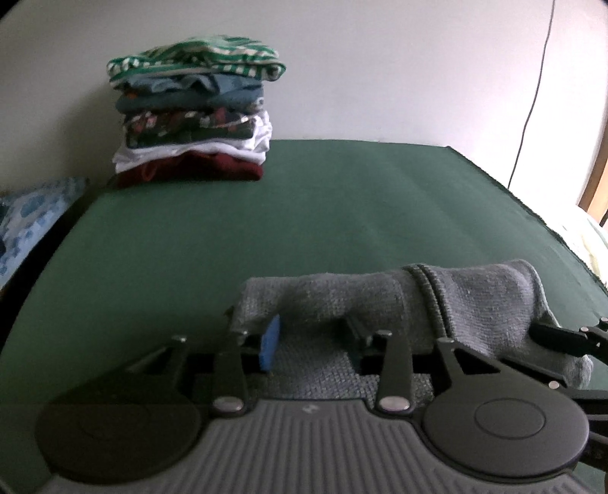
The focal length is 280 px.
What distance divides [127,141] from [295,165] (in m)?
0.277

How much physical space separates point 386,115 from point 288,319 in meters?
0.579

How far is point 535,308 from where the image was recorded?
0.166 metres

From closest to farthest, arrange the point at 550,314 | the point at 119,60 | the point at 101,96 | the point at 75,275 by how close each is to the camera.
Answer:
the point at 550,314 → the point at 75,275 → the point at 119,60 → the point at 101,96

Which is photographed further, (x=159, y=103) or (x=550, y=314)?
(x=159, y=103)

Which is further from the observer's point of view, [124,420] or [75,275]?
[75,275]

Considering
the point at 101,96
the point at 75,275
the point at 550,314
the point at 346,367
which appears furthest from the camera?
the point at 101,96

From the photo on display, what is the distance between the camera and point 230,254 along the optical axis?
0.272 metres

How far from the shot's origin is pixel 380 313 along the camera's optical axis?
5.73 inches

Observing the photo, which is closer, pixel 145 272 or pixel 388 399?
pixel 388 399

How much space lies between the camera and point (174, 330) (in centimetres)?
19.8

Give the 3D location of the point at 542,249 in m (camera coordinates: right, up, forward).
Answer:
(0.337, 0.005, 0.318)

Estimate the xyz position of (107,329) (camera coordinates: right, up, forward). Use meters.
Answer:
(-0.173, -0.064, 0.186)

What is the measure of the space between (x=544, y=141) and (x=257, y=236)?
3.206 feet

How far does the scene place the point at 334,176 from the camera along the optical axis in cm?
43.4

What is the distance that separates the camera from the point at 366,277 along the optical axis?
16.1 cm

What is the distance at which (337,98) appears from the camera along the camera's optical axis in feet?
1.764

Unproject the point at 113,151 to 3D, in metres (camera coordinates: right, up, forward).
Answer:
(-0.463, 0.235, 0.507)

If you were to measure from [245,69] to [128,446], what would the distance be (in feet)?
1.359

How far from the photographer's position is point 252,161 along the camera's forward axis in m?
0.395

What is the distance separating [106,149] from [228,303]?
56.8 centimetres

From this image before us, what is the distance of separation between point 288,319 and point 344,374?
0.135 ft

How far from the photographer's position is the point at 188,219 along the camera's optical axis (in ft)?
1.042
